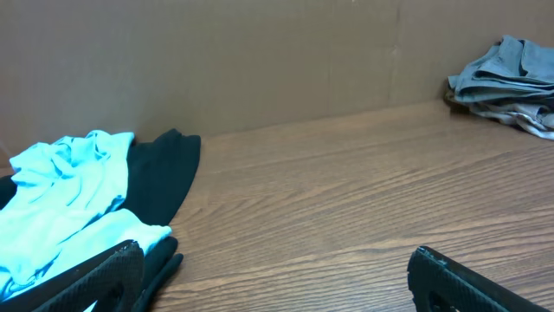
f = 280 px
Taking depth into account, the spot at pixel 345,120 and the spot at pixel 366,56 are 13.9 cm apart.
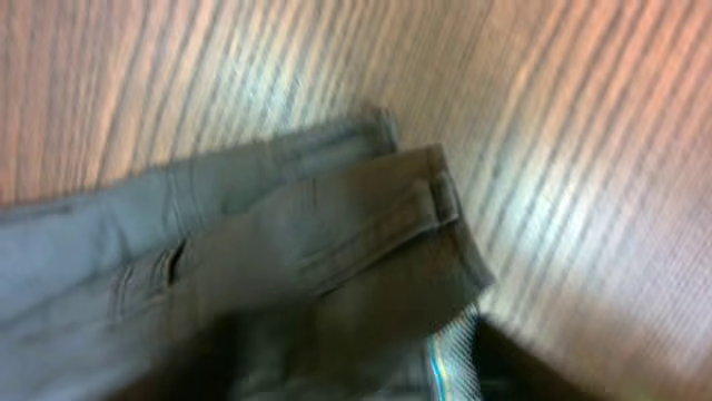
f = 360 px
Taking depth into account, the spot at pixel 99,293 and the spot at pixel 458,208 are 17.5 cm apart.
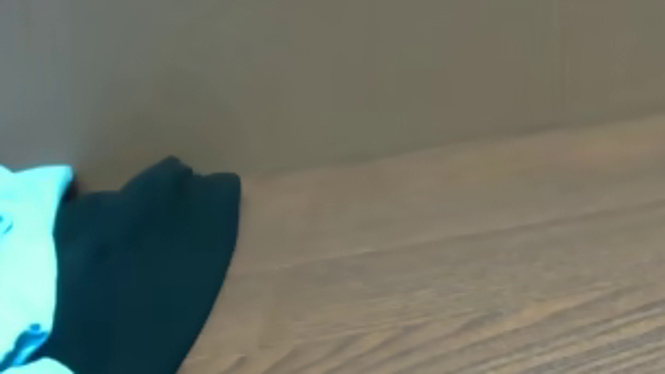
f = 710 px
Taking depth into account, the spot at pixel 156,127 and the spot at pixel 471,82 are 26.0 cm apart.
